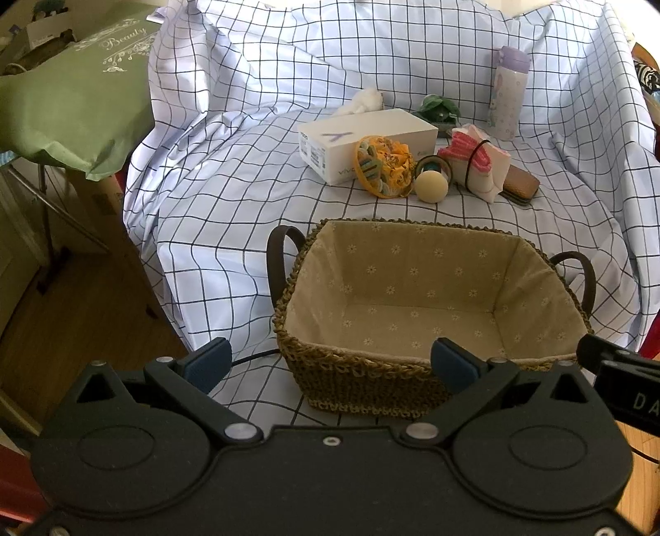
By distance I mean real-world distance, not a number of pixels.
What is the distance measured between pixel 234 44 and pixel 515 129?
569mm

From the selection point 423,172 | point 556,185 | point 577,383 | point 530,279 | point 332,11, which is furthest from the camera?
point 332,11

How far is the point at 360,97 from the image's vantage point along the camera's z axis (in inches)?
16.87

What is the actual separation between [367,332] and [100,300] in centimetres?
121.0

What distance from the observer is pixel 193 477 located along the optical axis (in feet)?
0.14

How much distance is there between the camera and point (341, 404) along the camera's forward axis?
20.3cm

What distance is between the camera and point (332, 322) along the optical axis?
0.28 meters

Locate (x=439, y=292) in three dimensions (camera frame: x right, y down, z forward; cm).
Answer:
(11.5, 2.5, 32.0)

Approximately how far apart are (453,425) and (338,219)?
26.8cm

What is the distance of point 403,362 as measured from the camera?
168mm

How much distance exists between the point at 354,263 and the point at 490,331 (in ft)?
0.54

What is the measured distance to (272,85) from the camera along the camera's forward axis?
53.3 cm

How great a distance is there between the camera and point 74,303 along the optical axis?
990mm

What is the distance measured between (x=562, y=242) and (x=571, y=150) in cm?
26.2

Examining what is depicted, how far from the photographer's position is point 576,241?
0.30 m

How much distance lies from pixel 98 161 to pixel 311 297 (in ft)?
1.09

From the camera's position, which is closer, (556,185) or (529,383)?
(529,383)

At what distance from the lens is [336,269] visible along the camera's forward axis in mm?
310

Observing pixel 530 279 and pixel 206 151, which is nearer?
pixel 530 279

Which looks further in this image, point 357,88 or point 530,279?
point 357,88

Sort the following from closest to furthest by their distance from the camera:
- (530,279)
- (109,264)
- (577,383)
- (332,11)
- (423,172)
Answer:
1. (577,383)
2. (530,279)
3. (423,172)
4. (332,11)
5. (109,264)

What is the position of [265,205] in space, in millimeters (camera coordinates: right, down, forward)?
(-82, -77, 360)

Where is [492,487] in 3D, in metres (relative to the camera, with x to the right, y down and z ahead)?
(0.028, 0.039, 0.039)
